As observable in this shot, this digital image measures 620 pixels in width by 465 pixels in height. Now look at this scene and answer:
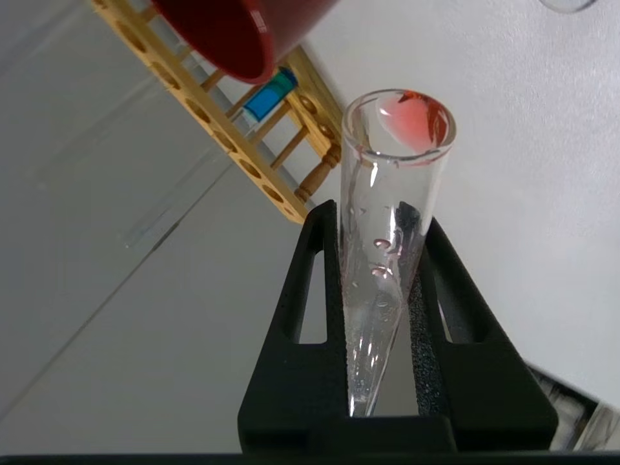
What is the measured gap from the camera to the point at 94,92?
440mm

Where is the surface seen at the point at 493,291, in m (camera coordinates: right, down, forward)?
(0.199, 0.064, 0.440)

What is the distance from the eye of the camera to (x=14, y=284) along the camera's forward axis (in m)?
0.454

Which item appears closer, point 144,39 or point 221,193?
point 144,39

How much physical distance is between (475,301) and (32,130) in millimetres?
465

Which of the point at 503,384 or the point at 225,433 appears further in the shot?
the point at 225,433

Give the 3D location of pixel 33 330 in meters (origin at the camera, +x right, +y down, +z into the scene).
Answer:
(-0.305, 0.108, 0.478)

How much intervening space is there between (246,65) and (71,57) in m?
0.324

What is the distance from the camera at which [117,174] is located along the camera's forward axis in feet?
1.568

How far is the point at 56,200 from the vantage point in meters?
0.451

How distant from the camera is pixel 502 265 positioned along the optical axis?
0.373 meters

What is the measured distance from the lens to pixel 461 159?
285mm

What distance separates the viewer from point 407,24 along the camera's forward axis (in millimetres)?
219

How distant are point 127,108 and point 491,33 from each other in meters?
0.398

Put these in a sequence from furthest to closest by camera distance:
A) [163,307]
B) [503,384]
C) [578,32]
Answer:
[163,307] → [578,32] → [503,384]

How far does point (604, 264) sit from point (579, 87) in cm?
14.7

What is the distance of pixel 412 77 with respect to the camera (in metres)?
0.252

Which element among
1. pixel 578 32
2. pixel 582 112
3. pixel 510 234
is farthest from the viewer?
pixel 510 234

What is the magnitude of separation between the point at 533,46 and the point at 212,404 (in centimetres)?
62.8

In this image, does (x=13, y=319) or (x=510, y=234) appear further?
(x=13, y=319)

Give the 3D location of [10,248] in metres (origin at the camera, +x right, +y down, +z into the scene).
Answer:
(-0.304, 0.016, 0.440)

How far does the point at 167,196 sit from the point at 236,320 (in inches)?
8.43

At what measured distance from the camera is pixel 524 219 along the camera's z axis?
0.291 meters
